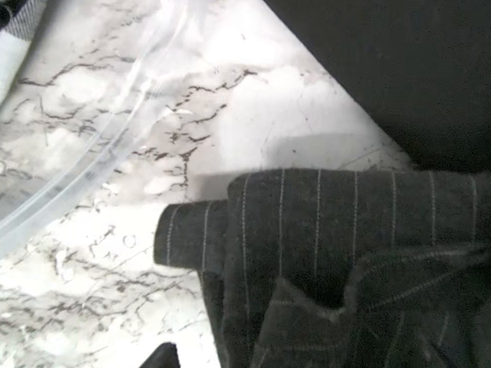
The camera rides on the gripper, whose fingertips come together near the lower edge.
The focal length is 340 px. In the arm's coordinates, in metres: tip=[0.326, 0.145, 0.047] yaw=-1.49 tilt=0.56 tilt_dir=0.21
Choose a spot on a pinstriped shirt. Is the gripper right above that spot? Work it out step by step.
Pinstriped shirt: pixel (400, 298)
Spot straight below the gripper: (305, 323)
Error right in the picture ≈ 0.029 m
Error up in the picture ≈ 0.017 m
Picture right, in the arm's axes = (cos(yaw), sin(yaw)) = (cos(-1.49), sin(-1.49)) = (0.081, -0.997)
Picture up, in the arm's axes = (-sin(yaw), cos(yaw)) = (0.997, 0.081)
Move = error right × picture right + error up × picture up = 0.029 × (0.081, -0.997) + 0.017 × (0.997, 0.081) = (0.019, -0.028) m
New position = tip + move = (0.326, 0.145) + (0.019, -0.028) = (0.345, 0.117) m
Length of the move = √(0.019² + (-0.028)²) = 0.034 m
Lined up (within 0.02 m)? 0.034 ≥ 0.02, so no
